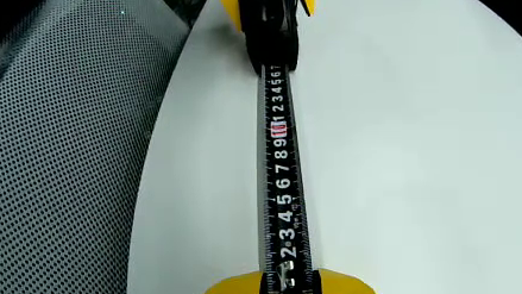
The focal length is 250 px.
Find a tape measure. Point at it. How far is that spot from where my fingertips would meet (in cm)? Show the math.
Where the fingertips would meet: at (296, 262), depth: about 12.5 cm
Tape measure: at (285, 231), depth: about 12.5 cm
Forward = object depth - fingertip depth = 12.5 - 12.5 = 0.0 cm
Right of the fingertips: about -0.6 cm
Down from the fingertips: about -1.8 cm
Distance = sqrt(forward^2 + right^2 + down^2) = sqrt(0.0^2 + (-0.6)^2 + (-1.8)^2) = 1.9 cm
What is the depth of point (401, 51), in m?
0.229
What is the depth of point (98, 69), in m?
0.178
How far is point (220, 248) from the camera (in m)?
0.134
